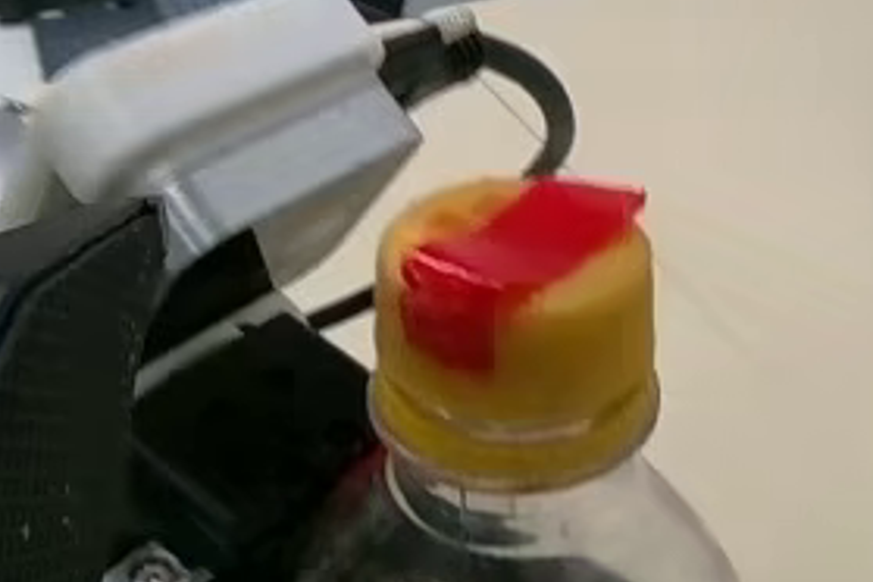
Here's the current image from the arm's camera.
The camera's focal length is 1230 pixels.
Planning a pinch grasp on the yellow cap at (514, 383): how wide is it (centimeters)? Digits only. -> 2.9
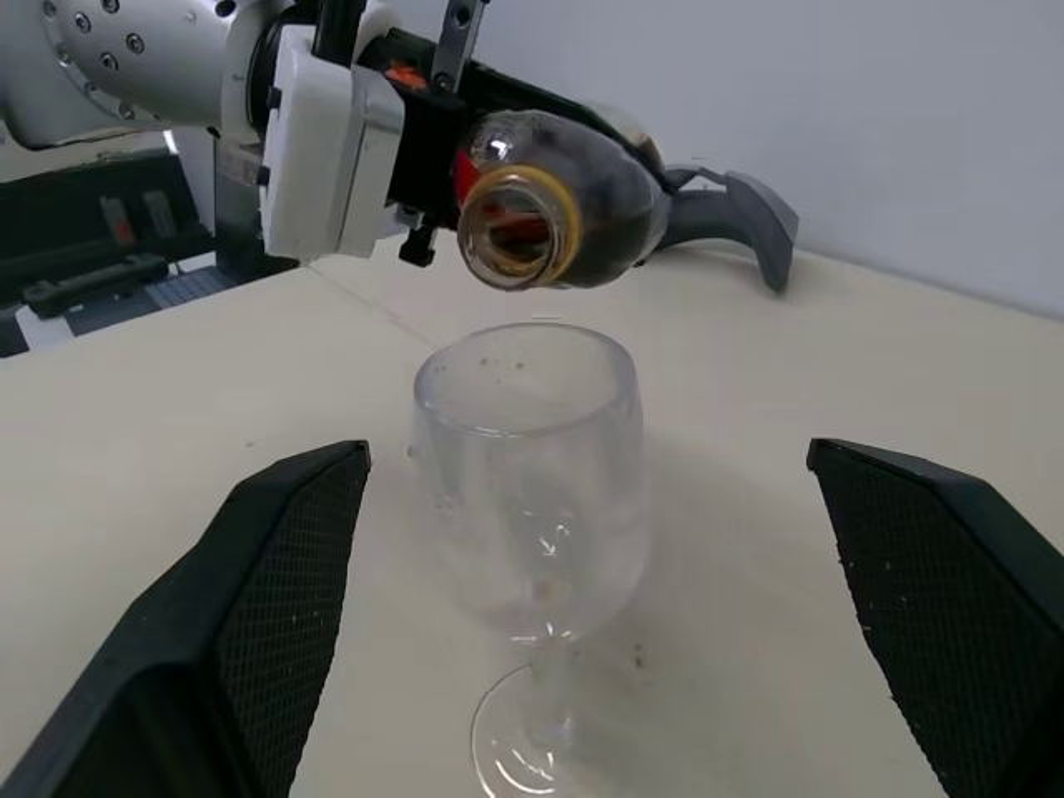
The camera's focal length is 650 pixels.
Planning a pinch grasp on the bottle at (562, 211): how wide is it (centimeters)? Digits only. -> 4.6
